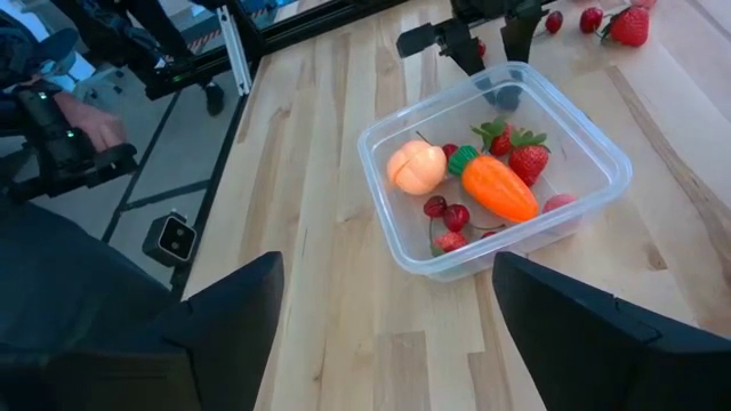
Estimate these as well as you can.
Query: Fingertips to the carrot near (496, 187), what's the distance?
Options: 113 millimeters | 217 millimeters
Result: 217 millimeters
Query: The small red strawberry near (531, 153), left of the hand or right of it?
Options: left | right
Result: right
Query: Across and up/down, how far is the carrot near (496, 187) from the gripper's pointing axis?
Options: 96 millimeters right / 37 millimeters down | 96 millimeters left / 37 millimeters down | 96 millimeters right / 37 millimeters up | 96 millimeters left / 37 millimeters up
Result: 96 millimeters right / 37 millimeters down
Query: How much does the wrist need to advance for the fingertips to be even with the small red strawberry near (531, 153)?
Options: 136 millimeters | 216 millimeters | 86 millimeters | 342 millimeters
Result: 216 millimeters
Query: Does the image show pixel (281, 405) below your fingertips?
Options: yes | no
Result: yes
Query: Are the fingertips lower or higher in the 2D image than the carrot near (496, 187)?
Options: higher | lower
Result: lower
